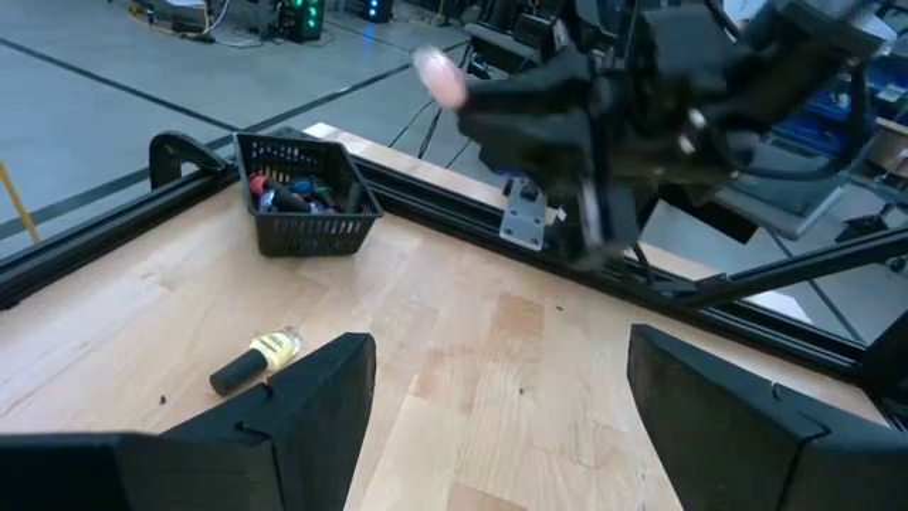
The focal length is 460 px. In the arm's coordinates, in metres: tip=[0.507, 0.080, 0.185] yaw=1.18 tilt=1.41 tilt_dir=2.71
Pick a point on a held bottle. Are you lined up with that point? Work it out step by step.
Held bottle: pixel (441, 78)
Spot straight below the gripper: below the image
Offset right in the image ≈ -0.029 m
Offset up in the image ≈ 0.190 m
Image right, in the arm's axes = (cos(yaw), sin(yaw)) = (cos(1.18), sin(1.18)) = (0.381, 0.925)
Image up, in the arm's axes = (-sin(yaw), cos(yaw)) = (-0.925, 0.381)
Move = offset right × image right + offset up × image up = -0.029 × (0.381, 0.925) + 0.190 × (-0.925, 0.381) = (-0.187, 0.046) m
Target = tip + move = (0.507, 0.080) + (-0.187, 0.046) = (0.320, 0.126) m
Distance to move = √((-0.187)² + 0.046²) = 0.193 m
Lined up (within 0.02 m)? 0.193 ≥ 0.02, so no
